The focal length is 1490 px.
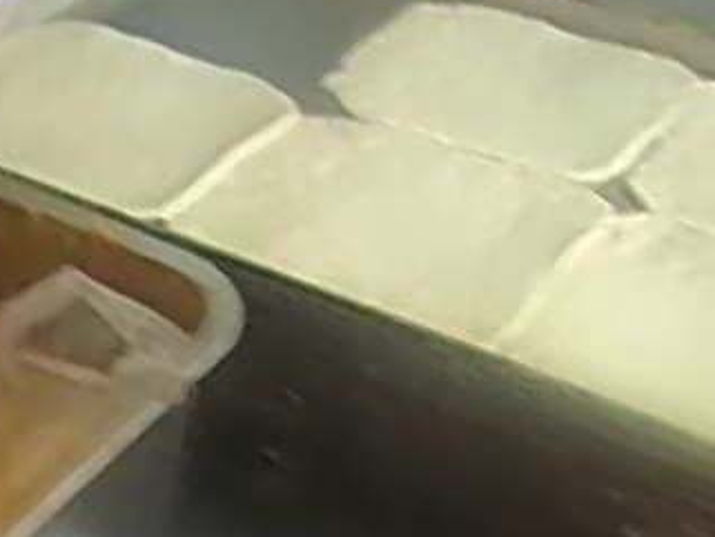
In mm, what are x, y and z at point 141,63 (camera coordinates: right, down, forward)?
(-130, -123, 891)

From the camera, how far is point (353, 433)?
726mm

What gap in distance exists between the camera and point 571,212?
0.804 metres

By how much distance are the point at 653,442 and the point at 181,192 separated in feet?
0.953

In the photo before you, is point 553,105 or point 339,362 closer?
point 339,362

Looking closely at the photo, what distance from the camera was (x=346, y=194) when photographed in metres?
0.797

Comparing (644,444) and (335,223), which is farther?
(335,223)

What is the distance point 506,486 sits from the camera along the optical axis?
69.7 centimetres

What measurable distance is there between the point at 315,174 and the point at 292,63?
256mm

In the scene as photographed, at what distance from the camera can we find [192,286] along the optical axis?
647 mm

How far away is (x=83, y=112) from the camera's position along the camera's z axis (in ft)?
2.739

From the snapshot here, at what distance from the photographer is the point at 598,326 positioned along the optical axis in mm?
747

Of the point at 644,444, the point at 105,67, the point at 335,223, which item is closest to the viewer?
the point at 644,444

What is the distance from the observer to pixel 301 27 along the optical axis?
1052mm

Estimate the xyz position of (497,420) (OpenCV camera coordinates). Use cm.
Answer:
(6.3, 6.8, 67.1)

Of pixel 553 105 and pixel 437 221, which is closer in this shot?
pixel 437 221

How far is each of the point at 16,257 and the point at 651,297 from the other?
321 millimetres

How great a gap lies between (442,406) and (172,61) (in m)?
0.326

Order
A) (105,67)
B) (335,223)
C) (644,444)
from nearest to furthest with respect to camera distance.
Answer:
(644,444), (335,223), (105,67)

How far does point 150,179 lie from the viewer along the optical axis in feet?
2.609

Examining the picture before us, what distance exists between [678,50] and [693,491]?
0.395 metres

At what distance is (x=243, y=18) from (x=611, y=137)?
294mm

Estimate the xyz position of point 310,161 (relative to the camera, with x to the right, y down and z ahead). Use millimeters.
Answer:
(-26, -60, 830)
